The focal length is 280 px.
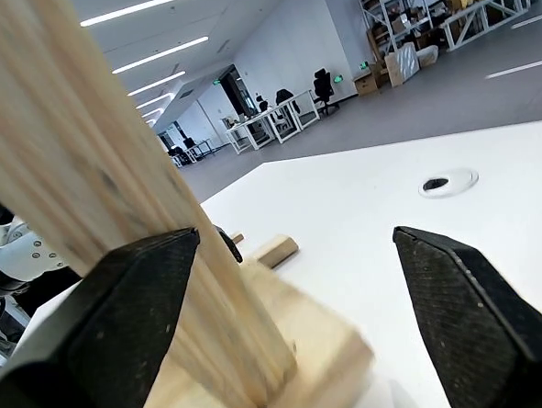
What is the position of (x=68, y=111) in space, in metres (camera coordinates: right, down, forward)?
(-0.059, -0.027, 0.086)

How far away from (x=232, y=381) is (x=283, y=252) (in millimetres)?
211

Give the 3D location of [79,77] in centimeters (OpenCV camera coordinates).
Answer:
(-5.6, -3.7, 8.7)

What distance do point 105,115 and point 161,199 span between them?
3.0cm

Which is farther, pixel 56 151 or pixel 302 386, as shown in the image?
pixel 302 386

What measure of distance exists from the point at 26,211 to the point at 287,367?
0.414ft

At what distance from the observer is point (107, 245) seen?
93 mm

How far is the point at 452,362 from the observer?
6.3 cm

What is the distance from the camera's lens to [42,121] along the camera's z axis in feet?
0.275

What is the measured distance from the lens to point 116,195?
0.093 meters

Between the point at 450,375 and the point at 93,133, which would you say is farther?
the point at 93,133

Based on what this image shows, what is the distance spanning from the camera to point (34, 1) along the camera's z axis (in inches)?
3.11

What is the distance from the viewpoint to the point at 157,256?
0.076 metres

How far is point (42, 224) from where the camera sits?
0.087 m

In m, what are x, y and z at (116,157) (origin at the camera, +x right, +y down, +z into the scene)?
(-0.049, -0.014, 0.092)

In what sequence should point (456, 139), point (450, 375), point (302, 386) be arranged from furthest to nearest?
point (456, 139) > point (302, 386) > point (450, 375)

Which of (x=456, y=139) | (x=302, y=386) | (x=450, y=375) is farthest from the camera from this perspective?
(x=456, y=139)

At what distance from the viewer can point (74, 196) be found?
0.292 ft

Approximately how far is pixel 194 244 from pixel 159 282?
0.90 inches

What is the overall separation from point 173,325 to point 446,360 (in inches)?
2.94

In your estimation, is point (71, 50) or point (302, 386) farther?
point (302, 386)

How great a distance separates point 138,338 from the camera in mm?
65

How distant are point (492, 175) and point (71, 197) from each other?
13.20 inches
